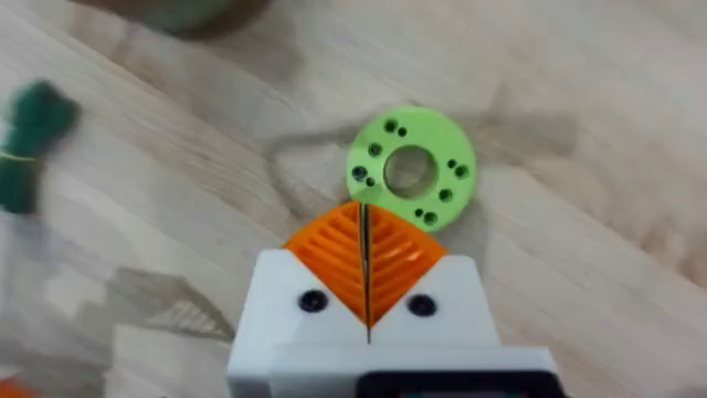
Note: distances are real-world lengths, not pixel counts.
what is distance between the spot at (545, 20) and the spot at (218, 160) 25.2 centimetres
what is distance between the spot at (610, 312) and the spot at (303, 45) 30.2 centimetres
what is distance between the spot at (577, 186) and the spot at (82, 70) 37.0 centimetres
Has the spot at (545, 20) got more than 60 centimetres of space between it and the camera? nope
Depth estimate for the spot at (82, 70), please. 29.3 centimetres
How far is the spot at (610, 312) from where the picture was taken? 30.5 centimetres
